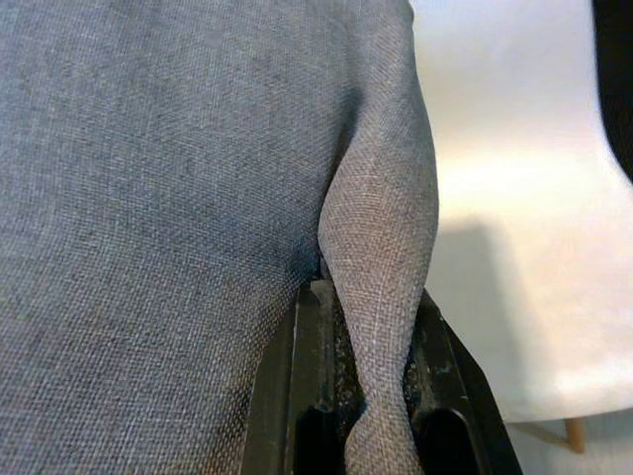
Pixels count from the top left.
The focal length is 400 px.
**Question:** So how far away from us is pixel (67, 129) in this picture? Give it in millimeters.
**Answer:** 87

**Question:** Give me the range from the camera to pixel (75, 275). Give it in millimeters.
**Answer:** 78

**Question:** How far does pixel (361, 52) lie from the point of view of this shot? Give it in millimeters.
**Answer:** 128

**Question:** Would you say pixel (415, 322) is behind pixel (345, 106), depth-wise, from the camera's view?
**Answer:** nope

**Question:** Now find how far pixel (68, 339) is from pixel (361, 52). Give it in millimeters.
**Answer:** 112

**Question:** need distance pixel (67, 129) to pixel (415, 322)
Give it in millimeters.
**Answer:** 84

